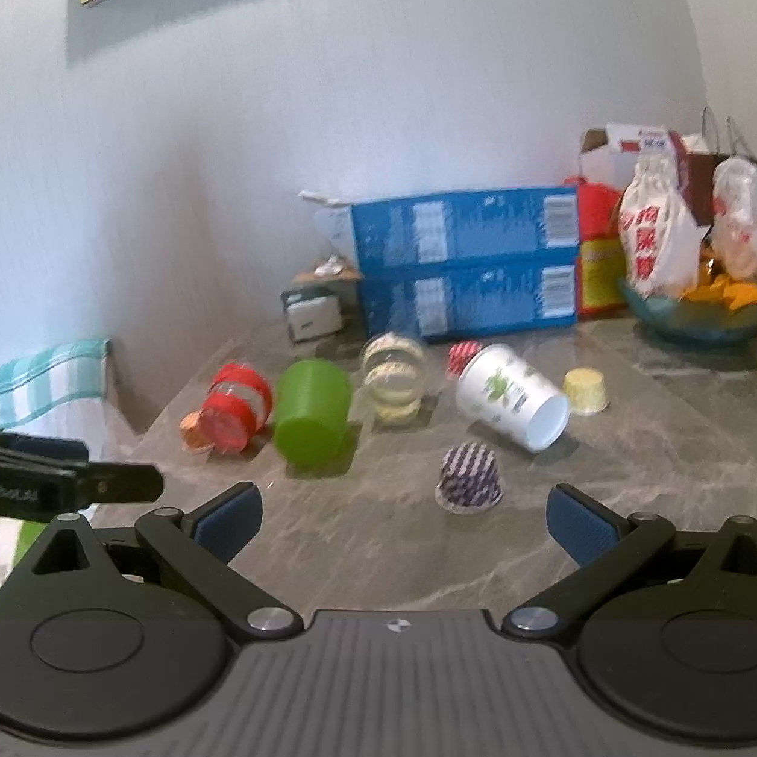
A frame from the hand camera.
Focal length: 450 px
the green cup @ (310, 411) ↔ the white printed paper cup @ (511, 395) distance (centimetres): 15.6
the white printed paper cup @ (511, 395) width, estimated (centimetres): 5.7
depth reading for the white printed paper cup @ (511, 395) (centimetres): 33.6
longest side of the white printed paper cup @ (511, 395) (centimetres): 9.4
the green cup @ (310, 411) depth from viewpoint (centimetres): 34.8
